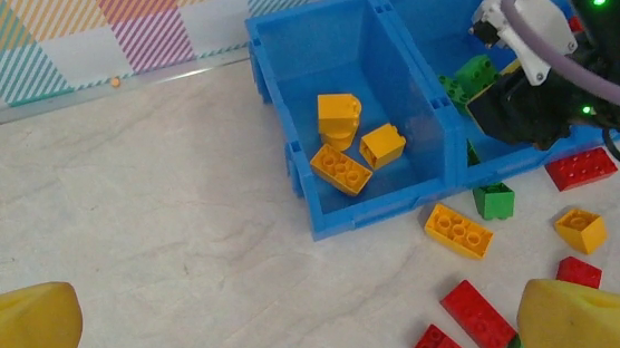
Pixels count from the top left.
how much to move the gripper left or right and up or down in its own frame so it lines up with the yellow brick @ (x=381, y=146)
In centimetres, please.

Right by 9.7 cm; down by 14.8 cm

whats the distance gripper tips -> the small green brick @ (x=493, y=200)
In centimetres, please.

42.6 cm

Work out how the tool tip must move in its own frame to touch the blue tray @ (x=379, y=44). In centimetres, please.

Right by 9.7 cm; down by 4.8 cm; forward by 42.8 cm

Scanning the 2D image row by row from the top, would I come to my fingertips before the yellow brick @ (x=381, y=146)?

Nope

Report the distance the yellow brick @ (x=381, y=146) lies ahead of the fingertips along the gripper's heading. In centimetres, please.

36.6 cm

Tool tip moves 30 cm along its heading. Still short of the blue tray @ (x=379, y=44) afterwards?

Yep

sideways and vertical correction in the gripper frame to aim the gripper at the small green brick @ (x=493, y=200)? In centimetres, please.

Right by 21.1 cm; down by 18.8 cm

